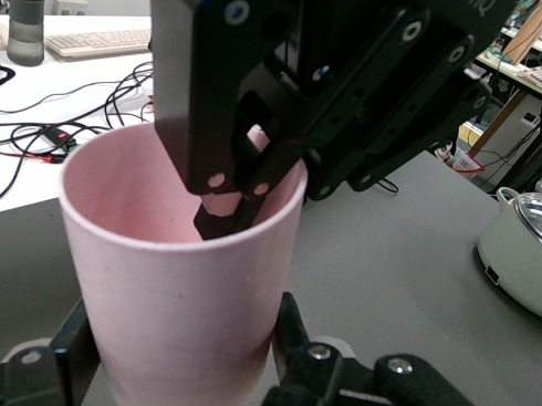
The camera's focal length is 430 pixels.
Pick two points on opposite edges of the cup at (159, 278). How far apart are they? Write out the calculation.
Real size ≈ 5.8 cm
Opposite edges: (72, 256), (277, 308)
Apparent size = √((277 - 72)² + (308 - 256)²) = 211 px
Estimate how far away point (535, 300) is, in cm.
77.9
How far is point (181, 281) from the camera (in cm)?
9.3
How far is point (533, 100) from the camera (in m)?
2.358
